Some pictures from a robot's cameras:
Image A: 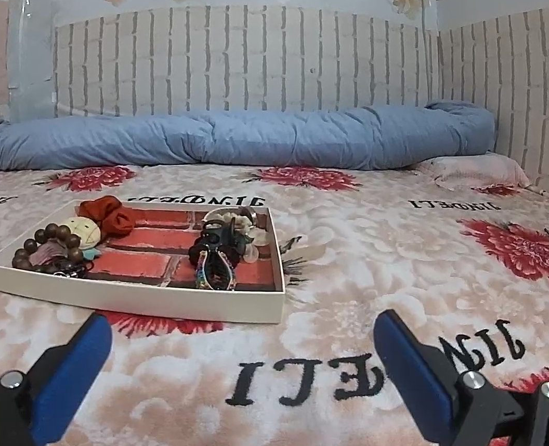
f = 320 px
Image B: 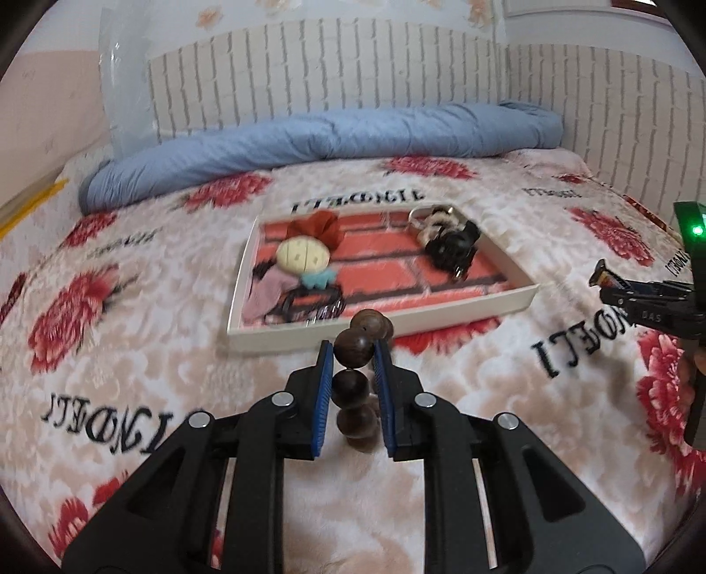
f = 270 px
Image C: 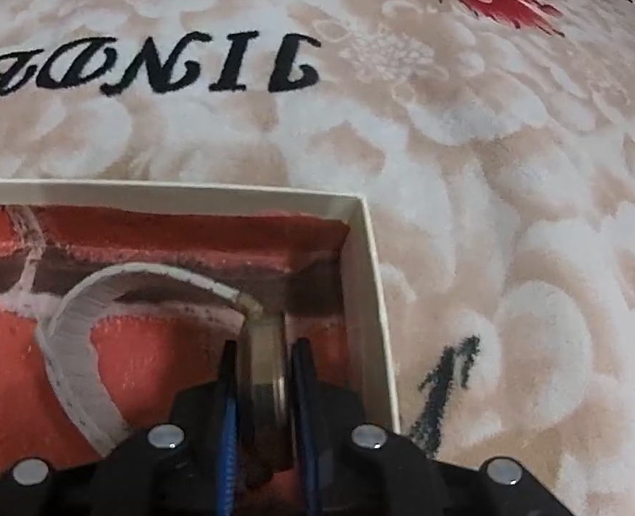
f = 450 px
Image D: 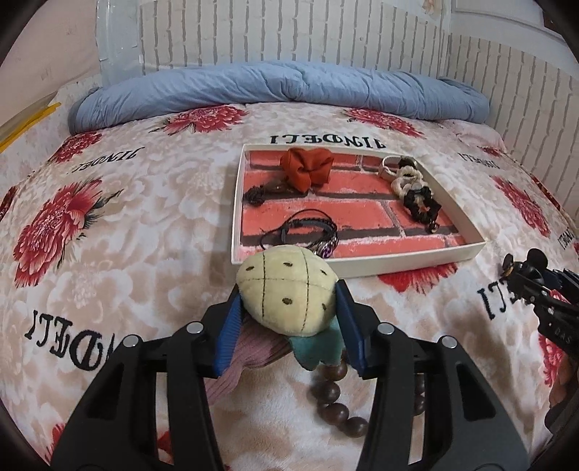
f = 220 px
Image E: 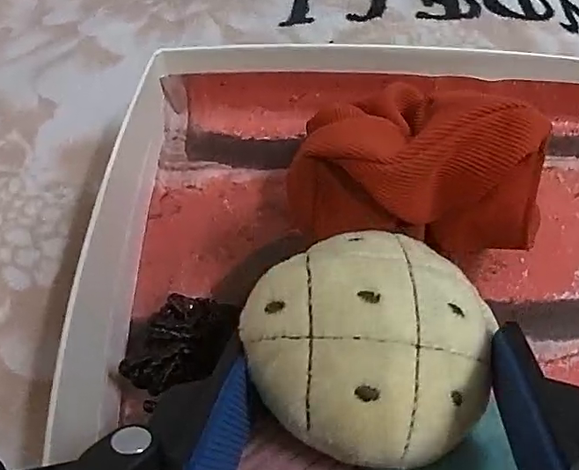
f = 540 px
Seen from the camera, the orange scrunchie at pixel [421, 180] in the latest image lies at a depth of 0.123 m.
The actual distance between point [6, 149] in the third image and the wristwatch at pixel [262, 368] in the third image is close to 0.170 m.
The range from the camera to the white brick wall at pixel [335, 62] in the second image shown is 0.923 m.
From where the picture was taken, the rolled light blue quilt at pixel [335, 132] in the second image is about 0.770 m away.
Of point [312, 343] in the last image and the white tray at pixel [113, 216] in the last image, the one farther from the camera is the white tray at pixel [113, 216] in the last image.
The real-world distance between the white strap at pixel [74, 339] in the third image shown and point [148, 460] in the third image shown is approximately 0.070 m.
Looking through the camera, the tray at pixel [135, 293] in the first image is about 0.260 m away.
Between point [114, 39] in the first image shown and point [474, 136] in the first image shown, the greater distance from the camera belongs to point [114, 39] in the first image shown.
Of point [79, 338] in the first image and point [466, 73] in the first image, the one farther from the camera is point [466, 73] in the first image.
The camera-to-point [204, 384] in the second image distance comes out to 0.212 m.
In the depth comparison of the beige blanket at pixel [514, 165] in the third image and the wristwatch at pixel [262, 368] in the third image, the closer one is the wristwatch.
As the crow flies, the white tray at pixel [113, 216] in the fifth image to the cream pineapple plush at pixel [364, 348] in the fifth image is 0.086 m.
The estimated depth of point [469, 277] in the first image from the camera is 0.357 m.
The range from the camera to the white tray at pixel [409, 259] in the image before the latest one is 0.205 m.
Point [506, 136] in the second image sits 0.794 m from the camera.
